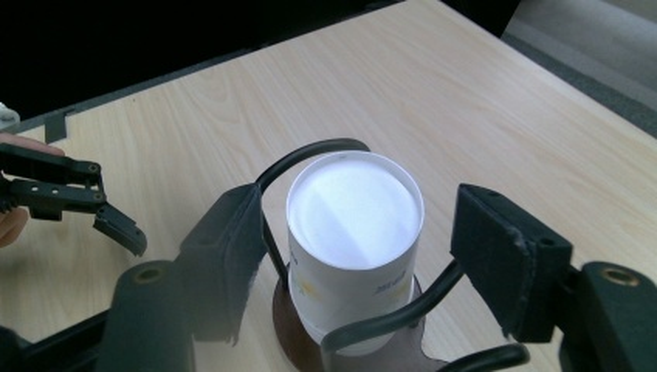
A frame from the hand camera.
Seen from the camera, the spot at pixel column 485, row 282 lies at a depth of 3.3 inches.
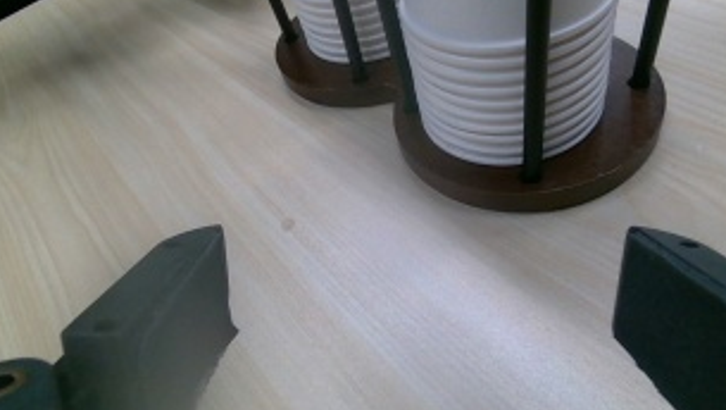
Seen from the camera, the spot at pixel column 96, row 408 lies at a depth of 2.6 inches.
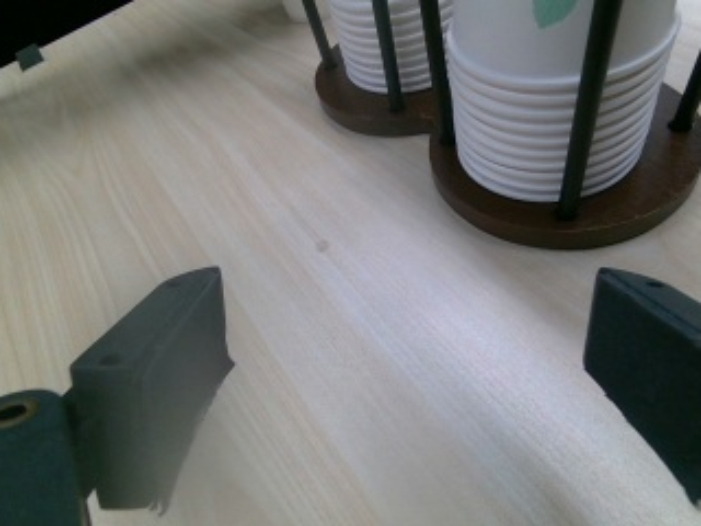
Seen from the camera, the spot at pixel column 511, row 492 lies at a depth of 5.3 inches.
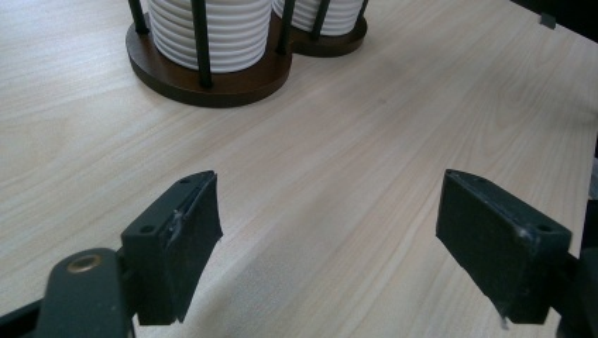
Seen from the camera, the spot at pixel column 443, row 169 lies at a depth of 7.8 inches.
